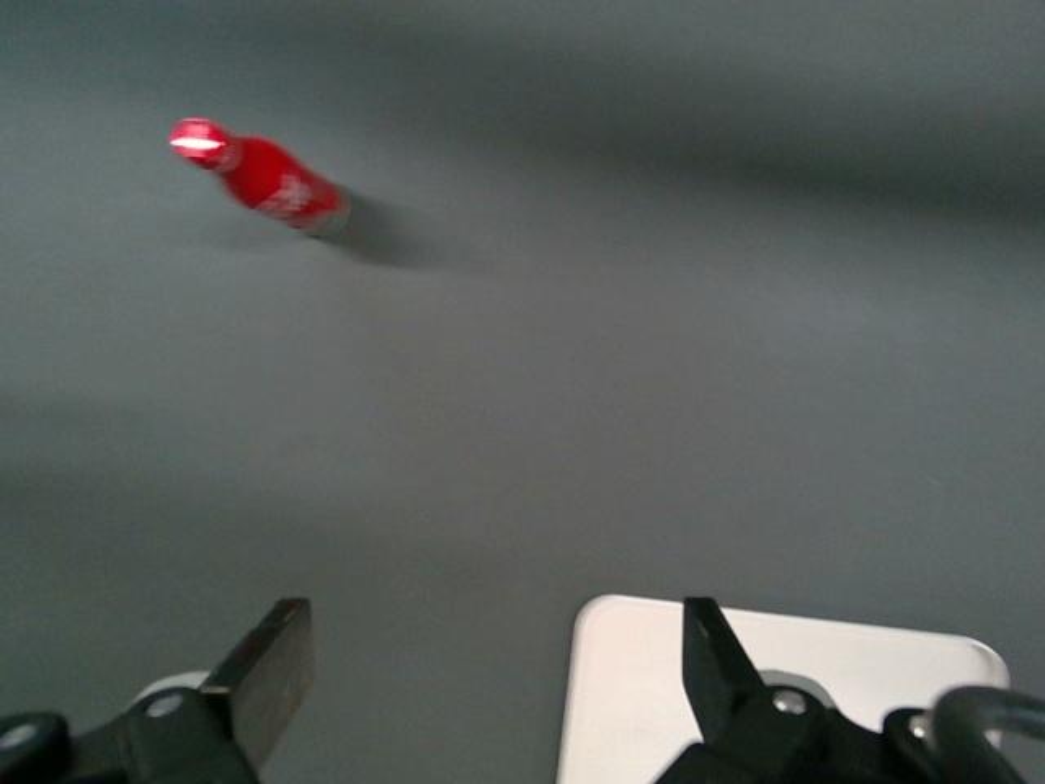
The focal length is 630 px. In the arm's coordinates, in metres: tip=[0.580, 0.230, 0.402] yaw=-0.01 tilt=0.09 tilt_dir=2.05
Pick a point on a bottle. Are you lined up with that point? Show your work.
Bottle: at (258, 172)
Where the gripper would land: (541, 430)
Gap right in the image ≈ -0.184 m
Gap up in the image ≈ 0.192 m
Image right, in the arm's axes = (cos(yaw), sin(yaw)) = (cos(-0.01), sin(-0.01)) = (1.000, -0.010)
Image up, in the arm's axes = (-sin(yaw), cos(yaw)) = (0.010, 1.000)
Move = gap right × image right + gap up × image up = -0.184 × (1.000, -0.010) + 0.192 × (0.010, 1.000) = (-0.182, 0.194) m
New position = tip + move = (0.580, 0.230) + (-0.182, 0.194) = (0.398, 0.424) m
Distance to move = √((-0.182)² + 0.194²) = 0.266 m
Lined up (within 0.02 m)? 0.266 ≥ 0.02, so no
